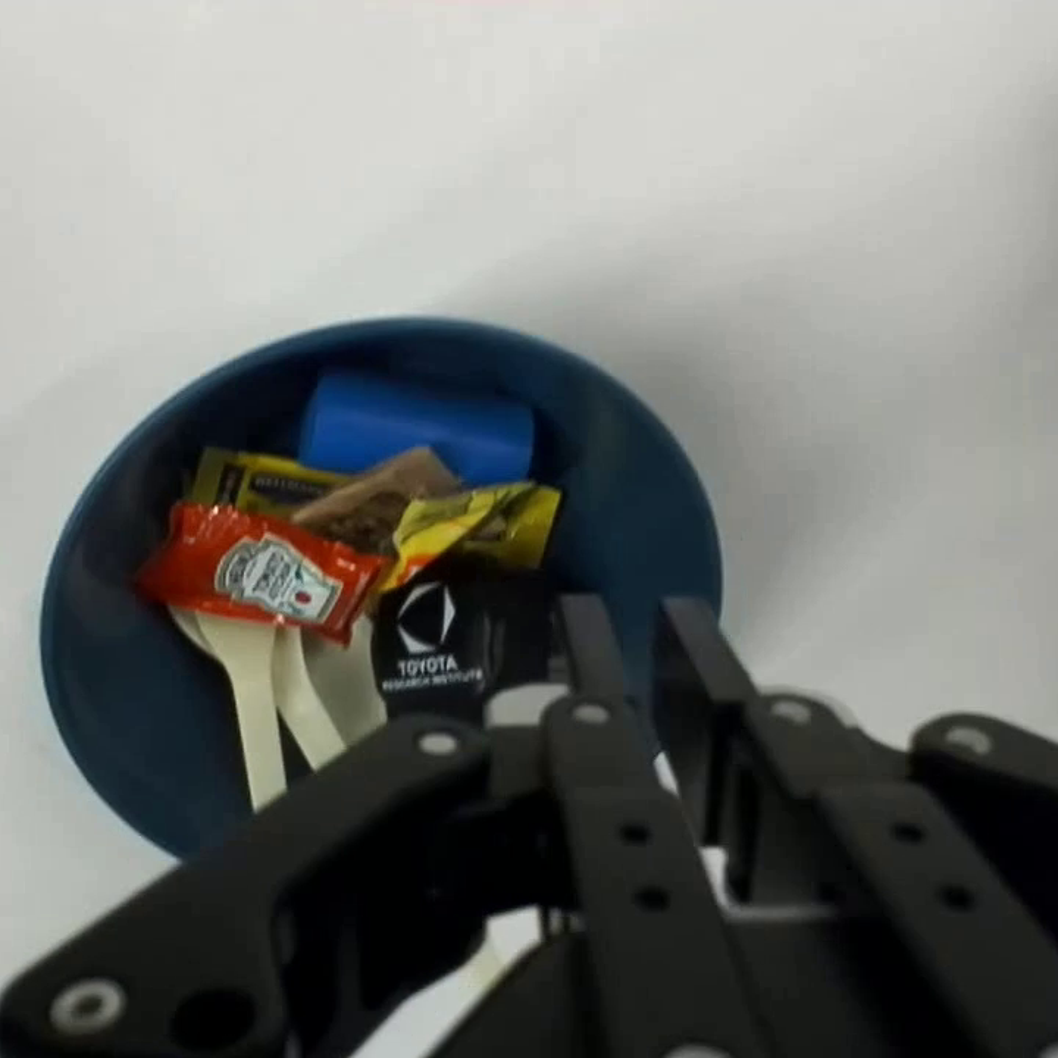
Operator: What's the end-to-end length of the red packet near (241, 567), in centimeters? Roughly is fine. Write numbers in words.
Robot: six centimetres
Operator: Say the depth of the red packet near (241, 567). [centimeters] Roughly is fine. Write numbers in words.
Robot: twenty-nine centimetres
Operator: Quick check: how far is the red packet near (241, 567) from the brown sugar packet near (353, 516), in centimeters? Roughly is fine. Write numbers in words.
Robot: three centimetres
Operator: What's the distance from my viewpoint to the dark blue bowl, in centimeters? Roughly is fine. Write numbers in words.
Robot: twenty-nine centimetres
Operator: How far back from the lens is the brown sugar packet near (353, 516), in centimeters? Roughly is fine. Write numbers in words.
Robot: twenty-nine centimetres
